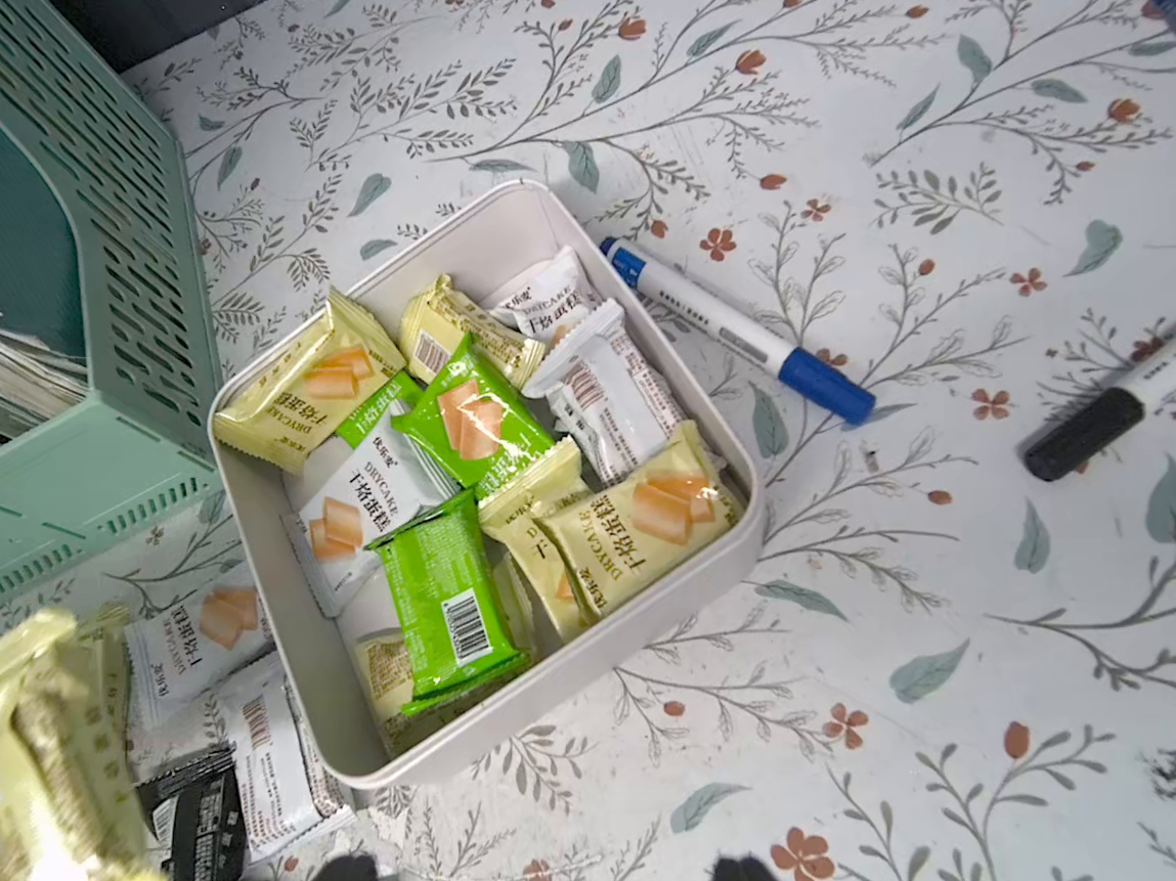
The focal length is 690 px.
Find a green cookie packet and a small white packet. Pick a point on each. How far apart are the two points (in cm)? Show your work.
Green cookie packet: at (467, 651), depth ≈ 26.8 cm
Small white packet: at (610, 399), depth ≈ 28.3 cm
Offset in the image plane ≈ 10.9 cm
Depth offset = 28.3 - 26.8 = 1.5 cm
Total distance = √(offset in the image plane² + depth offset²) = √(10.9² + 1.5²) = 11.0 cm
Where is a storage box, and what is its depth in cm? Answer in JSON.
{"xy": [514, 224], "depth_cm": 32.5}
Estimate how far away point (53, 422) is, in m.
0.290
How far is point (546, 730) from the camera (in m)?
0.285
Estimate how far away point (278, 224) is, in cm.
42.3
